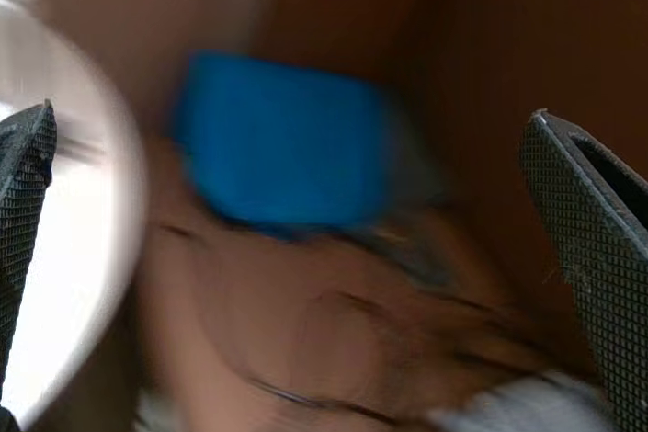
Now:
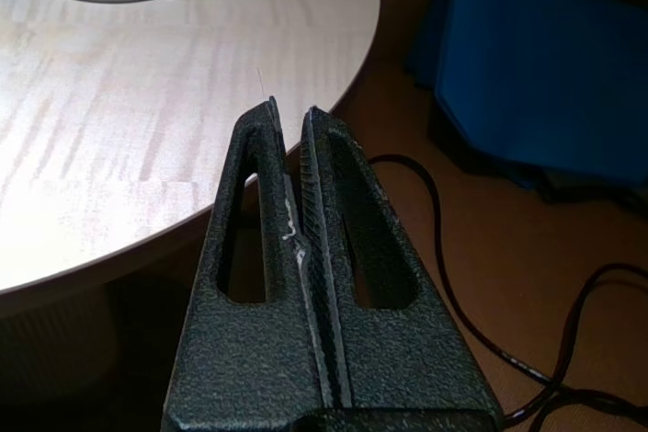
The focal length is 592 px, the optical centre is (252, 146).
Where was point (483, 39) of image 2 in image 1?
[228, 130]
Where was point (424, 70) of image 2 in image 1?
[188, 144]
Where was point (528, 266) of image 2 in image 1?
[280, 304]
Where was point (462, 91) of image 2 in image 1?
[216, 176]
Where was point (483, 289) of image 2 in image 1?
[248, 332]
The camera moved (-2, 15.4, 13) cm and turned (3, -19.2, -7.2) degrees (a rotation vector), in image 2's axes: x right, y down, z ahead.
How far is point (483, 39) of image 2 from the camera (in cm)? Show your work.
Match in image 1: (228, 130)
Lens distortion: small
With the camera's turn undone = (228, 130) rotated by (-3, 19.2, 7.2) degrees = (431, 171)
Parallax in y = 171 - 39 = 132 px
Pixels from centre = 171 - 146 = 25 px
Depth = (focal length · move down - pixels from centre · move ahead) / parallax = (592 · 15.4 - 25 · 13) / 132 = (9116.8 - 325) / 132 = 8791.8 / 132 = 66.6 cm
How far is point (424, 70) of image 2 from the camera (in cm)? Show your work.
Match in image 1: (188, 144)
Lens distortion: small
With the camera's turn undone = (188, 144) rotated by (-3, 19.2, 7.2) degrees = (387, 180)
Parallax in y = 180 - 70 = 110 px
Pixels from centre = 180 - 146 = 34 px
Depth = (focal length · move down - pixels from centre · move ahead) / parallax = (592 · 15.4 - 34 · 13) / 110 = (9116.8 - 442) / 110 = 8674.8 / 110 = 78.9 cm
